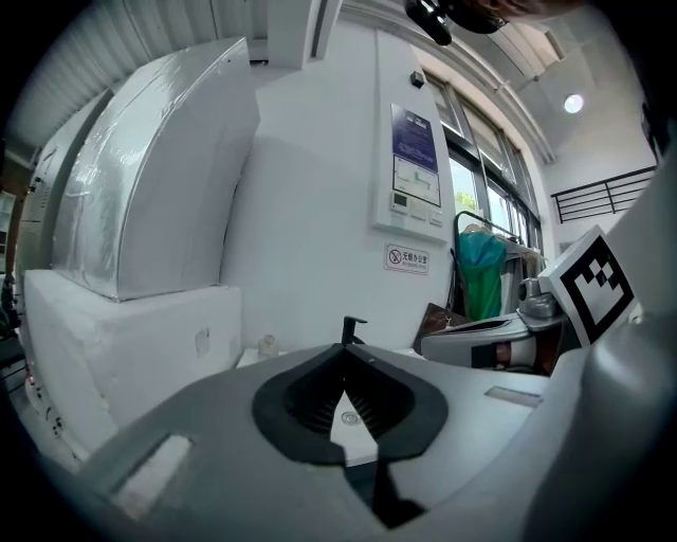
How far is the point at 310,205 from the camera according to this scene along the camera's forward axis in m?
0.588

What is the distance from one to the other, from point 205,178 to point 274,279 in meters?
0.375

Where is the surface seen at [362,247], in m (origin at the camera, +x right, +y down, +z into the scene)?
(0.088, -0.086, 0.639)

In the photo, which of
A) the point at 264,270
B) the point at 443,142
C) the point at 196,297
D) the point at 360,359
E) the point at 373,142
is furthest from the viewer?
the point at 443,142

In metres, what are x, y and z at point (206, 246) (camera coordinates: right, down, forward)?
(-0.356, -0.060, 0.351)

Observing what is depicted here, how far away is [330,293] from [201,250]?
43.7 centimetres

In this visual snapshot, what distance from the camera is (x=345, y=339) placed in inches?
19.90

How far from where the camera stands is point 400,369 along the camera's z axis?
67mm

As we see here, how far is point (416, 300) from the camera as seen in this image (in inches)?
27.54

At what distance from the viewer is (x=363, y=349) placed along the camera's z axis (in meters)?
0.096

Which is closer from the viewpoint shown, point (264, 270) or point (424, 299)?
point (264, 270)

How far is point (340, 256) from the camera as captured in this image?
61.3 cm

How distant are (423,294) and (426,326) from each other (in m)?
0.151

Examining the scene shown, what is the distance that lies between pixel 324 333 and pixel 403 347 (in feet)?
1.269

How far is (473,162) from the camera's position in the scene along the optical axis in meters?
1.302

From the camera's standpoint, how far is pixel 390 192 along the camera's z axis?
2.113ft

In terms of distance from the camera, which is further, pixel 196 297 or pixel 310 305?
pixel 310 305

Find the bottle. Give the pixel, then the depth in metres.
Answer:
[269,343], 0.442 metres
